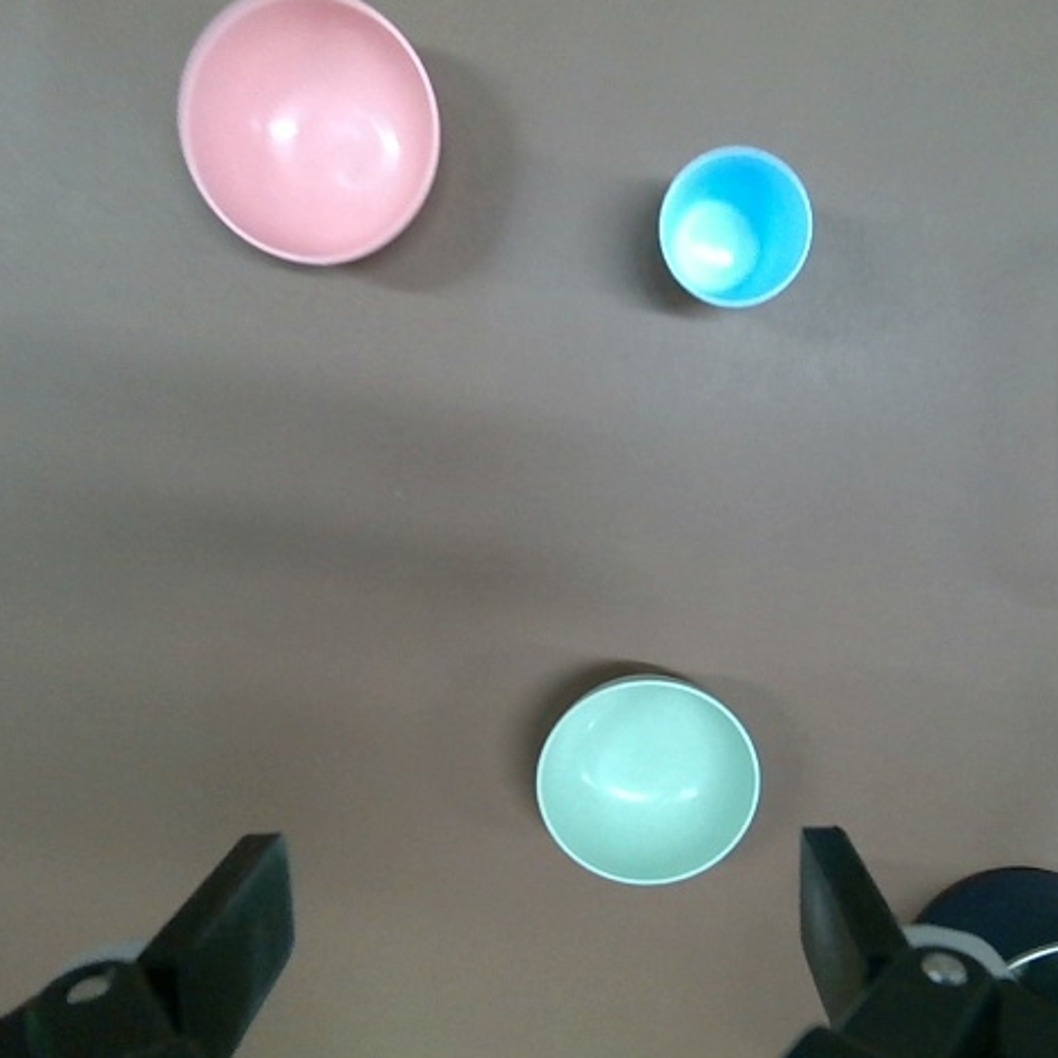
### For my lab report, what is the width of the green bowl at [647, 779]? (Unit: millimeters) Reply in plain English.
The breadth of the green bowl at [647, 779] is about 132 mm.

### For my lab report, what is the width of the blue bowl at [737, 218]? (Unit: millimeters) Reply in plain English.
The breadth of the blue bowl at [737, 218] is about 82 mm.

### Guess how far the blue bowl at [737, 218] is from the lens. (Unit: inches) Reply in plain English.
The blue bowl at [737, 218] has a depth from the camera of 19.5 in.

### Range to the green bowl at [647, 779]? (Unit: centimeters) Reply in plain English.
The green bowl at [647, 779] sits 56.7 cm from the camera.

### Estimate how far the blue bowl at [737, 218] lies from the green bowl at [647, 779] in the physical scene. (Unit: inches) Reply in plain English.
A straight line from the green bowl at [647, 779] to the blue bowl at [737, 218] would be 13.9 in long.

